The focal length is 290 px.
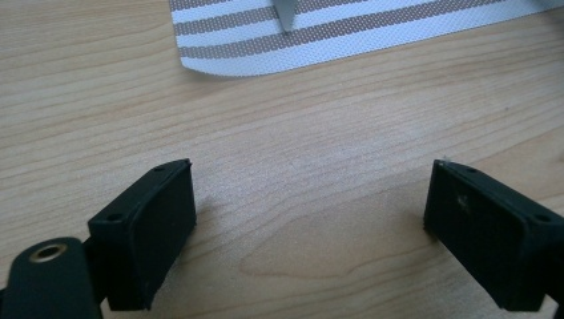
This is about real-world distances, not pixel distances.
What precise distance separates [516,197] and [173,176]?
85 millimetres

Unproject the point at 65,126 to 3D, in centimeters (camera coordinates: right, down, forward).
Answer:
(-9.1, -1.4, 12.1)

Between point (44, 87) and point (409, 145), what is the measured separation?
0.16 metres

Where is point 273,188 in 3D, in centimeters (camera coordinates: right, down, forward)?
(-0.3, 1.0, 10.8)

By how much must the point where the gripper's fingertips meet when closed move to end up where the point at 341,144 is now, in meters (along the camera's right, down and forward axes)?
(0.014, -0.014, 0.003)

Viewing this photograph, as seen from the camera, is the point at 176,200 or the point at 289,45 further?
the point at 289,45

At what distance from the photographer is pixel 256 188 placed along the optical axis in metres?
0.11

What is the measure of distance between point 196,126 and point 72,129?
0.171 ft

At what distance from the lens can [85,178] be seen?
0.11 meters

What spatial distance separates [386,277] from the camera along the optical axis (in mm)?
93

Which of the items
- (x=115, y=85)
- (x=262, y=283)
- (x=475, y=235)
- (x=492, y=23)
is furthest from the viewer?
(x=492, y=23)

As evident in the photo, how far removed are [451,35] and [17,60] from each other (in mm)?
215

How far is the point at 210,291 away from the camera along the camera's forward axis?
0.299 feet

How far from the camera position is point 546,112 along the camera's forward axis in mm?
125

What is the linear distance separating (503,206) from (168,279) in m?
0.10

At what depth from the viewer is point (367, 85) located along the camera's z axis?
131 millimetres

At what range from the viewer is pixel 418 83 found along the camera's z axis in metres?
0.13

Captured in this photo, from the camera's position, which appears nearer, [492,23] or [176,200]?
[176,200]

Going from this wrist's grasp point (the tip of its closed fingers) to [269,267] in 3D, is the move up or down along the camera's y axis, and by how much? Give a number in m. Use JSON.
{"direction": "down", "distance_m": 0.028}

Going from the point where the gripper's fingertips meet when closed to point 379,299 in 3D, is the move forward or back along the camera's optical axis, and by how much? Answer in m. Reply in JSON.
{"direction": "back", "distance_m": 0.023}

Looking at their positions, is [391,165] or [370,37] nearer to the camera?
[391,165]

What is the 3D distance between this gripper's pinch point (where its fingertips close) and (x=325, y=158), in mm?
11

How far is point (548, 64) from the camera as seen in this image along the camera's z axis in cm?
13.8

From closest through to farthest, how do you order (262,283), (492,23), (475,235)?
(475,235), (262,283), (492,23)

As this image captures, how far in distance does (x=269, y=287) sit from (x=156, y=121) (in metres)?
0.08

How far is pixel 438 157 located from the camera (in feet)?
0.37

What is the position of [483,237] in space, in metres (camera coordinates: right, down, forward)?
(0.048, 0.019, 0.069)
